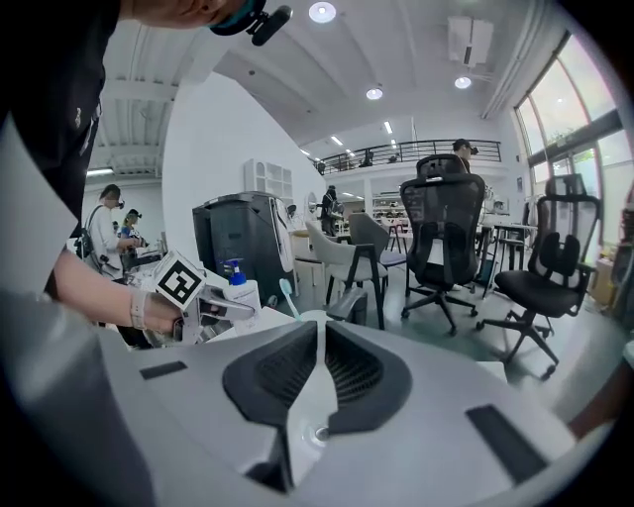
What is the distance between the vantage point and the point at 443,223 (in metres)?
0.766

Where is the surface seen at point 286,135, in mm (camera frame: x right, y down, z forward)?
(-842, -2757, 3023)

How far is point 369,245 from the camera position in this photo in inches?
31.85

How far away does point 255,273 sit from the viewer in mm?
1129

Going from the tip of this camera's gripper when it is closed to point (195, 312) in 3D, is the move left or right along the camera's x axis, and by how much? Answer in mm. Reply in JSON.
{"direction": "left", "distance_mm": 205}

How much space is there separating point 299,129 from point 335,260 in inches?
257.01

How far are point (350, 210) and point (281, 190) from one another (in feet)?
13.441

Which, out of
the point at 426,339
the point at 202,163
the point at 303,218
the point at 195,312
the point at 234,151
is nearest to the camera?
the point at 195,312

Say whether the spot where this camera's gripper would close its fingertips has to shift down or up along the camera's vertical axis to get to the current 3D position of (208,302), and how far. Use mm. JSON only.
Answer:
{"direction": "down", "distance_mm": 40}

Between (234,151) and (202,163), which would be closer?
(202,163)

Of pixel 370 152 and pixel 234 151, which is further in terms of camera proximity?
pixel 370 152

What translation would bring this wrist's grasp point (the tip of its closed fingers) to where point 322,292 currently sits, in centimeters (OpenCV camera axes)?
(1.3, 41.4, 149.2)

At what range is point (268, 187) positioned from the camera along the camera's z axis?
2455 millimetres

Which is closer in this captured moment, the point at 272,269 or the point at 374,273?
the point at 374,273

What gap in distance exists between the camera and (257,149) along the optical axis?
2387 millimetres

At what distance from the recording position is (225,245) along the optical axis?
1.119 meters

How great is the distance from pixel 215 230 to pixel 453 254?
1797mm

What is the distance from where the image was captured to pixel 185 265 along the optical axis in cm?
18.7

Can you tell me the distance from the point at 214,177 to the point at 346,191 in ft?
17.199

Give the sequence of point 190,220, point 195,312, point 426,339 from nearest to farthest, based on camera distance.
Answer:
point 195,312
point 426,339
point 190,220

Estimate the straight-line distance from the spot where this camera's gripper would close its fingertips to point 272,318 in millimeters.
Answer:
405

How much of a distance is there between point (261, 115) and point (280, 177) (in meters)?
1.515

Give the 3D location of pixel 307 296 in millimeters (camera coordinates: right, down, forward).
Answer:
(-150, 490, 1526)

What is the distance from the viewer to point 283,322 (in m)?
0.422

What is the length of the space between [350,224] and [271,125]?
315.3cm

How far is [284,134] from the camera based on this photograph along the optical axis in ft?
9.728

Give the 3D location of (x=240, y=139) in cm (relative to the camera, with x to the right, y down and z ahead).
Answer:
(-142.5, -193.8, 206.5)
